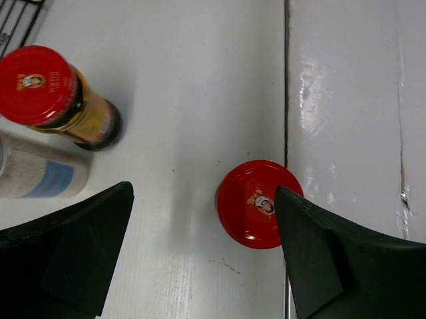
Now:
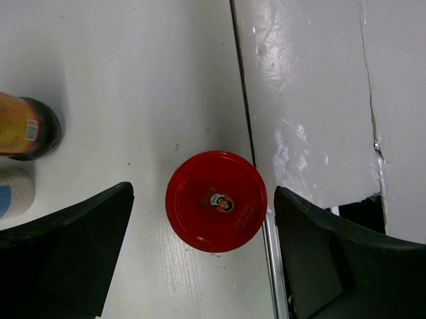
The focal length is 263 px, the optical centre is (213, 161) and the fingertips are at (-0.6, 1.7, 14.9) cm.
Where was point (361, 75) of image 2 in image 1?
[394, 130]
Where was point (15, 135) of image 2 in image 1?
[95, 124]
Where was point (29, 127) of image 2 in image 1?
[104, 121]
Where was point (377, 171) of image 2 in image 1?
[402, 220]
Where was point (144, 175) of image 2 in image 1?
[185, 182]
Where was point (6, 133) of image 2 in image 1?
[91, 121]
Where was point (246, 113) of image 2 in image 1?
[285, 143]
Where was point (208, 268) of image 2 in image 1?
[225, 283]
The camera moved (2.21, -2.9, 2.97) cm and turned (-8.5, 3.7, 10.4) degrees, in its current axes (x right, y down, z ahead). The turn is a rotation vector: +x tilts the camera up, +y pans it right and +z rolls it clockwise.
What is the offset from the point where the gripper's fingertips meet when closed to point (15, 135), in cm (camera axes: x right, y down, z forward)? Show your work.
Match in image 1: (95, 124)
Lens distortion: small
Without the rotation = (95, 124) rotated by (8.5, -3.7, -10.4) degrees = (62, 107)
Parallax in x = 62 - 15 = 47 px
Pixels from centre = 62 - 213 = -151 px
Depth = (focal length * move right - pixels from centre * move ahead) / parallax = (263 * 2.21 - (-151) * 2.97) / 47 = (581.23 - (-448.47)) / 47 = 1029.7 / 47 = 21.9 cm
Right of the camera ~ -16.7 cm
Down from the camera ~ -2.3 cm
From the fingertips = (right, down, depth) - fingertips = (-16.7, -2.3, 21.9) - (-0.6, 1.7, 14.9) = (-16.1, -4.0, 7.0) cm
Between the fingers? no
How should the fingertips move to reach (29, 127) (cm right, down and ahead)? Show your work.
Match in image 1: (104, 121)
Lens distortion: small
Without the rotation = (104, 121) rotated by (8.5, -3.7, -10.4) degrees = (71, 102)
Parallax in x = 71 - 29 = 42 px
Pixels from centre = 71 - 213 = -142 px
Depth = (focal length * move right - pixels from centre * move ahead) / parallax = (263 * 2.21 - (-142) * 2.97) / 42 = (581.23 - (-421.74)) / 42 = 1002.97 / 42 = 23.9 cm
Right of the camera ~ -17.0 cm
Down from the camera ~ -3.2 cm
From the fingertips = (right, down, depth) - fingertips = (-17.0, -3.2, 23.9) - (-0.6, 1.7, 14.9) = (-16.4, -4.9, 9.0) cm
Between the fingers? no
